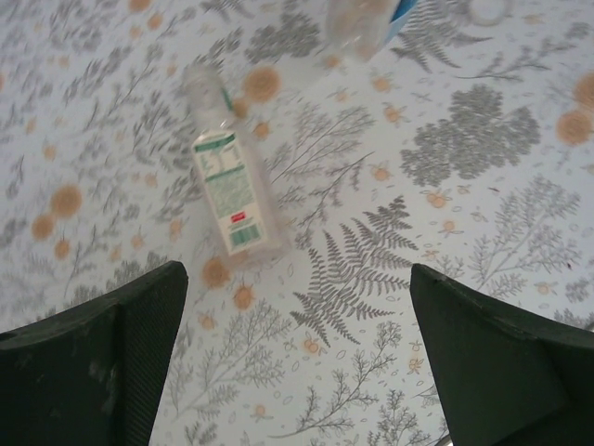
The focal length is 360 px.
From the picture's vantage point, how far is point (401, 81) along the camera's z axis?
0.370m

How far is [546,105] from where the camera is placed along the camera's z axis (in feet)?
1.123

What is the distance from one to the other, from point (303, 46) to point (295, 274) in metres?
0.245

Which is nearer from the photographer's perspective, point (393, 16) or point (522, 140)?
point (522, 140)

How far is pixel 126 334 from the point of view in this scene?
0.328 ft

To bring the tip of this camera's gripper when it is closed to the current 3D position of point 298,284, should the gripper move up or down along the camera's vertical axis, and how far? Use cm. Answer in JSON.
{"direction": "down", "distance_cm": 4.1}

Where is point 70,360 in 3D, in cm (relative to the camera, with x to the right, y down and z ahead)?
(-4.7, 2.9, 7.6)

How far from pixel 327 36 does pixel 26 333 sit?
0.397 m

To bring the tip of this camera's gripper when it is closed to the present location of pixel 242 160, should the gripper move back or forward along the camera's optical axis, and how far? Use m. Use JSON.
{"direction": "forward", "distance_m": 0.176}

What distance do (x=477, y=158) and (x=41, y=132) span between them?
49.5 centimetres

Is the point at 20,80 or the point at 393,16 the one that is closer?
the point at 393,16

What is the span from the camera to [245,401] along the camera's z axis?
0.351 meters

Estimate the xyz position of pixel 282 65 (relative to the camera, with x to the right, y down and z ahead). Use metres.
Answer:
(-0.012, -0.173, 0.395)

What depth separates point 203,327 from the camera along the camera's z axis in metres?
0.369

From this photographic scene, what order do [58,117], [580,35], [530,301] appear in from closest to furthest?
[530,301] → [580,35] → [58,117]

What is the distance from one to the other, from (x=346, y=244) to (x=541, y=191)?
18.5 cm

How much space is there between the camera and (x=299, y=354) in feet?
1.145

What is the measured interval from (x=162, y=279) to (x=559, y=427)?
0.113 meters

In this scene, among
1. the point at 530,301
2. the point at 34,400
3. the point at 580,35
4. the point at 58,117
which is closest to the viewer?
the point at 34,400

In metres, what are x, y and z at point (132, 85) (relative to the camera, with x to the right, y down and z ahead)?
(-0.190, -0.163, 0.425)

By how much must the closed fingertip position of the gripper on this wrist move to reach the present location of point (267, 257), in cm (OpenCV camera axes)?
(-2.7, 1.6, 21.9)

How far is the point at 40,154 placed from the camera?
17.07 inches

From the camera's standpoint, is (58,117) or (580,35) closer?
(580,35)

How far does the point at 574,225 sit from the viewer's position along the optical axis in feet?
1.061

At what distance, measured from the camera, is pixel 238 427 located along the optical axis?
349 millimetres

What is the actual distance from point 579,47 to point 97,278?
542mm

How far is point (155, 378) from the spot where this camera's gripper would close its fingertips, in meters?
0.064
